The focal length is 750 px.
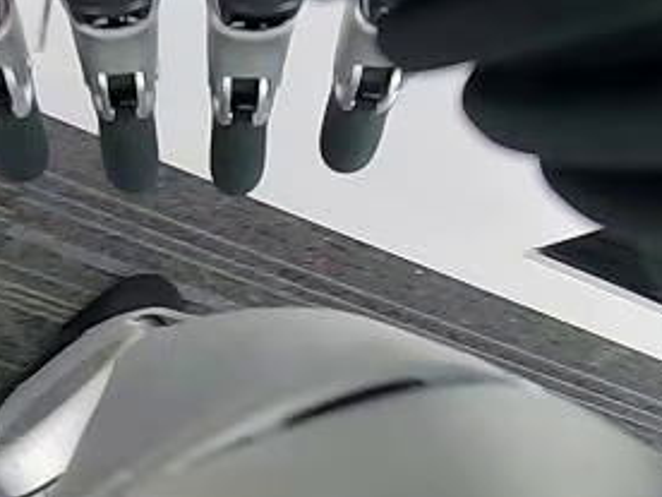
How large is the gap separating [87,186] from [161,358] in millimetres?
435

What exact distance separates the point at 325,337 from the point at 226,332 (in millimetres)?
40

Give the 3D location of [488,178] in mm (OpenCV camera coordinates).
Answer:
(118, -53, 620)

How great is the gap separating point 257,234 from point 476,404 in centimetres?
54.6

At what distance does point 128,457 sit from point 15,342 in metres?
0.461

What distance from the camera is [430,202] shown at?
27.41 inches

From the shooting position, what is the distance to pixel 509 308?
0.788 meters

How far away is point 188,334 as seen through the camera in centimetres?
23.6

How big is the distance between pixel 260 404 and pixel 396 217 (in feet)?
1.909

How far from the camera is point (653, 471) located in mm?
138

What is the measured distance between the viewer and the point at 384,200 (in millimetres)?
710

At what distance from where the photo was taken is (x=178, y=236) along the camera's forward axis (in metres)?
0.647

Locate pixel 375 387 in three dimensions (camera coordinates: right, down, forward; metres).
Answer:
(0.008, 0.028, 0.151)

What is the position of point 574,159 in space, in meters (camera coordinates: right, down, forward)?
(0.023, -0.008, 0.079)

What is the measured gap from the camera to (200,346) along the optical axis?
0.211 m

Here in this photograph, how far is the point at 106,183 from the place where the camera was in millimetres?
627

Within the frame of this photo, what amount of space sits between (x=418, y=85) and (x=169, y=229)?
24.7 cm

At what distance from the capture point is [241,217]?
67.5cm

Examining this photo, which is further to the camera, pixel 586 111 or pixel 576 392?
pixel 576 392
